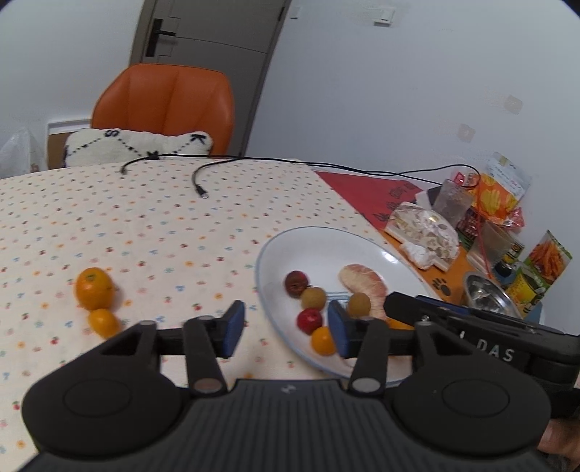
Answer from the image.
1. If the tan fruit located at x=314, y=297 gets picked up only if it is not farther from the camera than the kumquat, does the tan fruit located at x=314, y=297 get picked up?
no
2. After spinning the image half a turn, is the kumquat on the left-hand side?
no
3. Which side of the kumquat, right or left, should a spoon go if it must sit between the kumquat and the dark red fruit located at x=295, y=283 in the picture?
right
